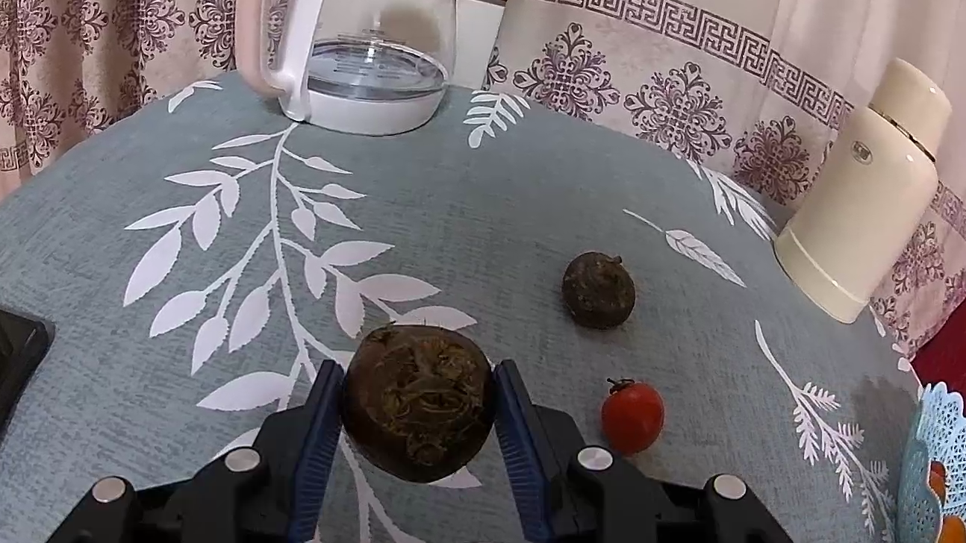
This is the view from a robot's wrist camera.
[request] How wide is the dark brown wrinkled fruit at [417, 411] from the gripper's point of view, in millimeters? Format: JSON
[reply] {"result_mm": 37}
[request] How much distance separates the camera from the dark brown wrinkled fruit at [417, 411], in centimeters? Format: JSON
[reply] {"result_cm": 10.3}
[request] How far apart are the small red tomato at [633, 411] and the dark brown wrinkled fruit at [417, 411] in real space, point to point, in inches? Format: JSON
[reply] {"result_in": 4.3}
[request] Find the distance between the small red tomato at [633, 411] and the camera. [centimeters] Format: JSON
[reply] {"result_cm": 16.3}
